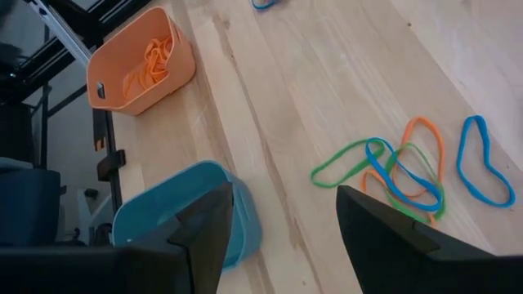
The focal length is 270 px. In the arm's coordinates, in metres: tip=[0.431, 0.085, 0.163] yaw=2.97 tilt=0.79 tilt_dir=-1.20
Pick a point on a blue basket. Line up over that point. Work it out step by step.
Blue basket: at (157, 204)
Where the gripper would land: (353, 213)
Offset right in the picture ≈ -0.213 m
Offset up in the picture ≈ 0.013 m
Picture right, in the arm's axes = (cos(yaw), sin(yaw)) = (cos(2.97), sin(2.97)) = (-0.985, 0.171)
Picture up, in the arm's axes = (-sin(yaw), cos(yaw)) = (-0.171, -0.985)
Move = offset right · picture right + offset up · picture up = -0.213 · (-0.985, 0.171) + 0.013 · (-0.171, -0.985) = (0.208, -0.049) m
New position = tip + move = (0.431, 0.085) + (0.208, -0.049) = (0.639, 0.036) m
Distance to move = √(0.208² + (-0.049)²) = 0.214 m
Lined up before the move (within 0.02 m)? 0.214 ≥ 0.02, so no
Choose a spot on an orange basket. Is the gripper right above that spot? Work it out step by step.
Orange basket: at (117, 60)
Where the gripper would land: (353, 213)
Offset right in the picture ≈ -0.317 m
Offset up in the picture ≈ 0.233 m
Picture right, in the arm's axes = (cos(yaw), sin(yaw)) = (cos(2.97), sin(2.97)) = (-0.985, 0.171)
Picture up, in the arm's axes = (-sin(yaw), cos(yaw)) = (-0.171, -0.985)
Move = offset right · picture right + offset up · picture up = -0.317 · (-0.985, 0.171) + 0.233 · (-0.171, -0.985) = (0.272, -0.284) m
New position = tip + move = (0.431, 0.085) + (0.272, -0.284) = (0.703, -0.199) m
Distance to move = √(0.272² + (-0.284)²) = 0.393 m
Lined up (within 0.02 m)? 0.393 ≥ 0.02, so no
